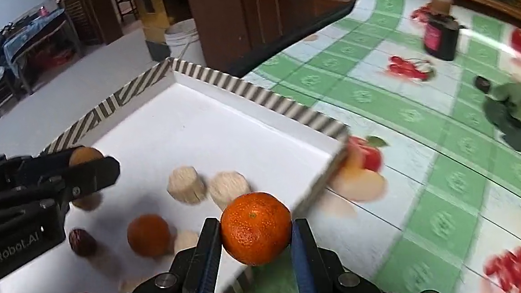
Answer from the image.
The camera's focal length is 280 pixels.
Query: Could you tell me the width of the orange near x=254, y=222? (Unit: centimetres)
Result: 3.2
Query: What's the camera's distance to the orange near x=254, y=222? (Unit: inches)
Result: 4.5
